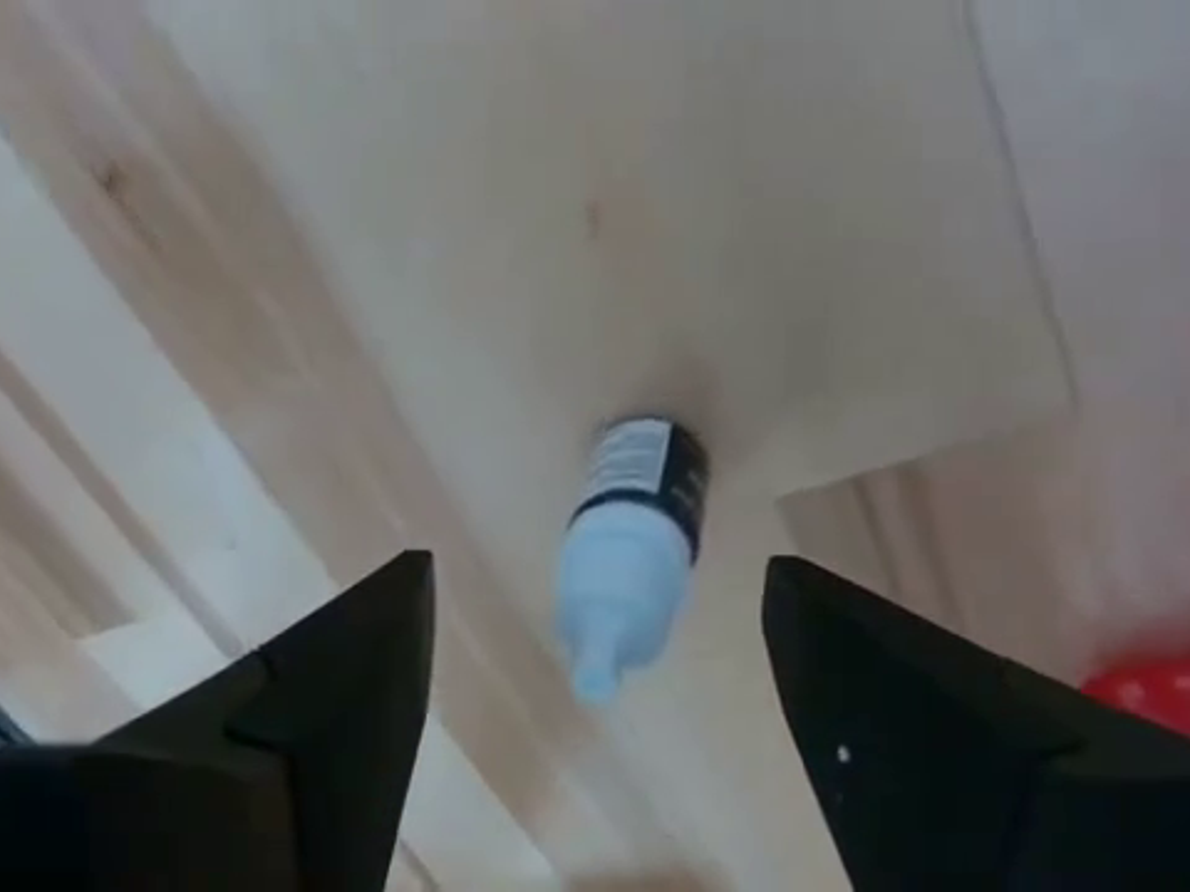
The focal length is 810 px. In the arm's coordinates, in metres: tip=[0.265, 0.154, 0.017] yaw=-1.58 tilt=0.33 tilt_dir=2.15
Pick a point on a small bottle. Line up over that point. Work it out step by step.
Small bottle: at (630, 538)
Spot straight below the gripper: (605, 585)
Offset right in the picture ≈ 0.003 m
Offset up in the picture ≈ 0.010 m
Picture right, in the arm's axes = (cos(yaw), sin(yaw)) = (cos(-1.58), sin(-1.58)) = (-0.009, -1.000)
Picture up, in the arm's axes = (-sin(yaw), cos(yaw)) = (1.000, -0.009)
Move = offset right · picture right + offset up · picture up = 0.003 · (-0.009, -1.000) + 0.010 · (1.000, -0.009) = (0.010, -0.003) m
Target = tip + move = (0.265, 0.154) + (0.010, -0.003) = (0.275, 0.151) m
Length of the move = √(0.010² + (-0.003)²) = 0.010 m
Lined up to begin with (within 0.02 m)? 0.010 < 0.02, so yes
